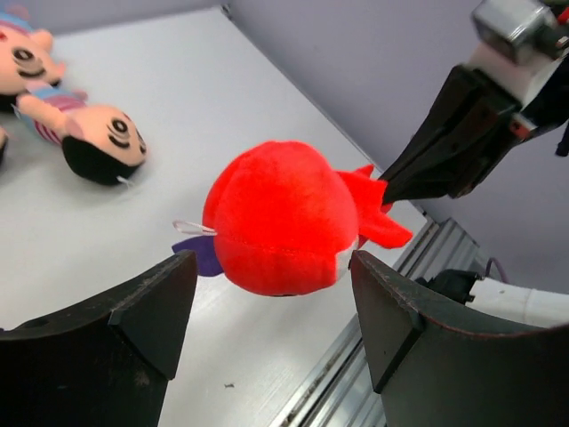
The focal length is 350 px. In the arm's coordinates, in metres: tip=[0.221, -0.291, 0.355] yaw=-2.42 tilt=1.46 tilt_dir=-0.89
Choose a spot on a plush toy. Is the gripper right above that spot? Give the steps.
Plush toy: pixel (285, 220)
Spot straight below the gripper: (172, 374)
Offset right in the picture ≈ 0.021 m
Offset up in the picture ≈ 0.043 m
Picture right, in the arm's axes = (cos(yaw), sin(yaw)) = (cos(-2.42), sin(-2.42)) = (-0.751, -0.661)
Picture up, in the arm's axes = (-sin(yaw), cos(yaw)) = (0.661, -0.751)
Move = offset right · picture right + offset up · picture up = 0.021 · (-0.751, -0.661) + 0.043 · (0.661, -0.751) = (0.013, -0.046) m
New position = tip + move = (0.221, -0.291) + (0.013, -0.046) = (0.234, -0.337) m
Distance to move = √(0.013² + (-0.046)²) = 0.048 m
Lined up (within 0.02 m)? 0.048 ≥ 0.02, so no
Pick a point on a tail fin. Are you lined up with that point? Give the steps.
Tail fin: pixel (378, 227)
Spot straight below the gripper: (172, 374)
Offset right in the picture ≈ 0.105 m
Offset up in the picture ≈ 0.070 m
Picture right, in the arm's axes = (cos(yaw), sin(yaw)) = (cos(-2.42), sin(-2.42)) = (-0.751, -0.661)
Picture up, in the arm's axes = (-sin(yaw), cos(yaw)) = (0.661, -0.751)
Move = offset right · picture right + offset up · picture up = 0.105 · (-0.751, -0.661) + 0.070 · (0.661, -0.751) = (-0.033, -0.122) m
New position = tip + move = (0.221, -0.291) + (-0.033, -0.122) = (0.188, -0.413) m
Distance to move = √((-0.033)² + (-0.122)²) = 0.126 m
Lined up (within 0.02 m)? 0.126 ≥ 0.02, so no
